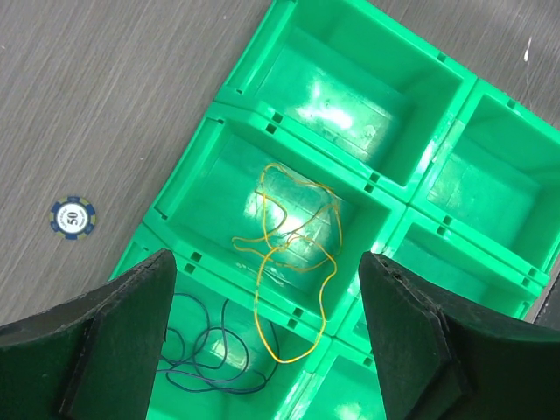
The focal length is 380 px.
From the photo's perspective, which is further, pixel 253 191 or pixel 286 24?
pixel 253 191

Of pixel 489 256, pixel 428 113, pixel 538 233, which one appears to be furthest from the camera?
pixel 538 233

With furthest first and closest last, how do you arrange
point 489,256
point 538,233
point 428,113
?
point 538,233
point 428,113
point 489,256

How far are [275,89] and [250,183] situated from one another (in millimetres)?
93

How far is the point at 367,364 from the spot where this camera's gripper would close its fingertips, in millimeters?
197

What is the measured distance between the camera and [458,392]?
0.072 metres

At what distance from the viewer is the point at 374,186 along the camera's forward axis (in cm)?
29.5

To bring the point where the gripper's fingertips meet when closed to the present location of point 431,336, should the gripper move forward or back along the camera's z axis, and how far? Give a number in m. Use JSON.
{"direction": "back", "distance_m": 0.066}

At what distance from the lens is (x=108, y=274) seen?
0.351 meters

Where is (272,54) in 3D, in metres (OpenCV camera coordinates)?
(-0.007, -0.138, 0.336)

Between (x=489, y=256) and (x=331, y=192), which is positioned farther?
(x=331, y=192)

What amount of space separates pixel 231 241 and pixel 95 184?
0.445 ft

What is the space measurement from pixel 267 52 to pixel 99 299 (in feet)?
0.908

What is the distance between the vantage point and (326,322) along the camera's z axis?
0.291 meters

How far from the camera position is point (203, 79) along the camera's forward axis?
356 millimetres

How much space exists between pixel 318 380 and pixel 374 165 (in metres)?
0.204

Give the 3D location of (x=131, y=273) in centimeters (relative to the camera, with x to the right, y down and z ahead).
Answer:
(-4.5, 1.9, 11.4)

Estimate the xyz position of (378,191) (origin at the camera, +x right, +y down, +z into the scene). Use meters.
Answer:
(0.077, -0.015, 0.295)

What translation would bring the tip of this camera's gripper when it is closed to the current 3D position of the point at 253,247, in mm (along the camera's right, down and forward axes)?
(-22, 17, 211)

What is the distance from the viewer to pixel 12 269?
1.119ft

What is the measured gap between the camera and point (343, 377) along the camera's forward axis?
0.374m

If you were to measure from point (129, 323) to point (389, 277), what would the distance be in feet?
0.244

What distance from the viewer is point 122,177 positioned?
13.80 inches

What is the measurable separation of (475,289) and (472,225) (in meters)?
0.067

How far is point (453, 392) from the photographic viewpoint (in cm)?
7.5

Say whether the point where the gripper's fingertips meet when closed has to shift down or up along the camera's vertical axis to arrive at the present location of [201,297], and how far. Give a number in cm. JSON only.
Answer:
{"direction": "down", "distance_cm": 6.4}

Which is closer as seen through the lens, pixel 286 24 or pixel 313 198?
pixel 286 24
